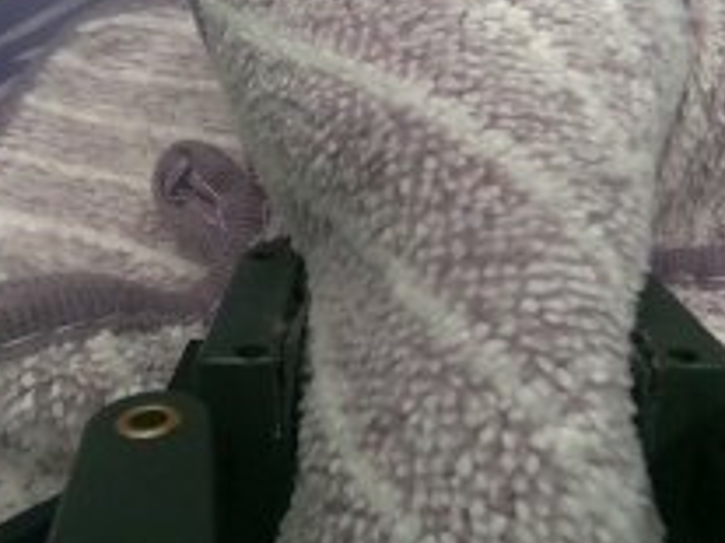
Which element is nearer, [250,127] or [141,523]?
[141,523]

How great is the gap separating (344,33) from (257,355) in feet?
0.125

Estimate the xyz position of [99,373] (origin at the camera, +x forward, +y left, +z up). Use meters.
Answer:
(0.097, 0.034, -0.013)

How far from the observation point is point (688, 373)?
0.071 metres

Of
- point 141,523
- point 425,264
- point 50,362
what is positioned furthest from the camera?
point 50,362

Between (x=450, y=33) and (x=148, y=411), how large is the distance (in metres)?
0.051

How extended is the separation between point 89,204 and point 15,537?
0.073 metres

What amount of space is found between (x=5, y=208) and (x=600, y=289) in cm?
9.9

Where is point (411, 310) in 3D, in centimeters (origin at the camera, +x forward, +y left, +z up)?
(7.6, -0.5, -0.4)

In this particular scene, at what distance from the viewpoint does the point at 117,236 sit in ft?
0.402

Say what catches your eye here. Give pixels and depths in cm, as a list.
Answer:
- striped cloth [439,152]: 7.8 cm

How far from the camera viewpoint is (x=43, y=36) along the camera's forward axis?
0.538 ft

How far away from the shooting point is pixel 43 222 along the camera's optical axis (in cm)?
12.4

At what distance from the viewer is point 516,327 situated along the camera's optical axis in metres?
0.071

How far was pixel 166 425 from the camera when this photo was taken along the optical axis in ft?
0.226

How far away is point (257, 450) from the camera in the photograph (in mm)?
73

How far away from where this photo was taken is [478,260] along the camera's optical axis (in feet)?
0.244
